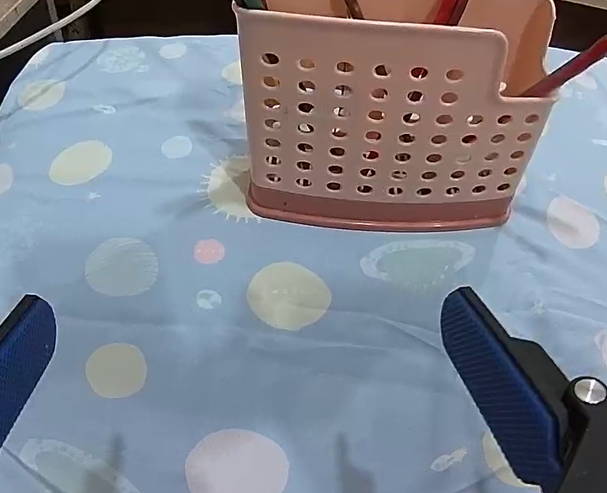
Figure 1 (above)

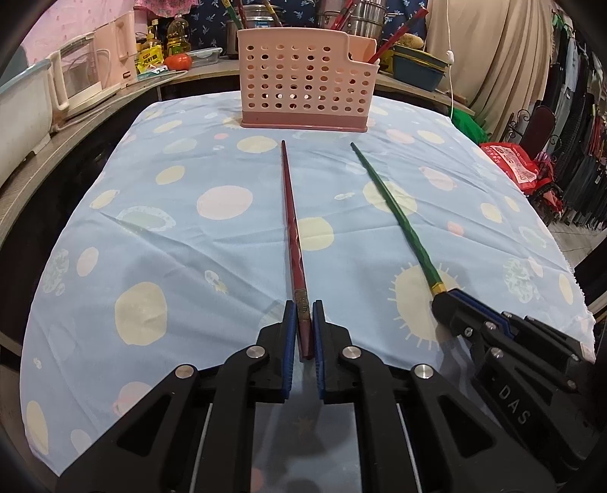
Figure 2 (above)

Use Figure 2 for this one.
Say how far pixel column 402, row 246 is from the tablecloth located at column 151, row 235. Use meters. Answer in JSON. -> {"result_m": 0.202}
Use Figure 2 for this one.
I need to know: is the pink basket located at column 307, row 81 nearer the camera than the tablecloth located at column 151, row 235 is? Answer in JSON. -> {"result": false}
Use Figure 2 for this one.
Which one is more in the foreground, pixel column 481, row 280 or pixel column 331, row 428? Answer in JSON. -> {"result": "pixel column 331, row 428"}
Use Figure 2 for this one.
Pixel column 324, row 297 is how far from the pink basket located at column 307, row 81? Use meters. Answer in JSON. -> {"result_m": 0.264}
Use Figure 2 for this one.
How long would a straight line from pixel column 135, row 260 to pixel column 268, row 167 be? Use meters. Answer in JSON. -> {"result_m": 0.154}
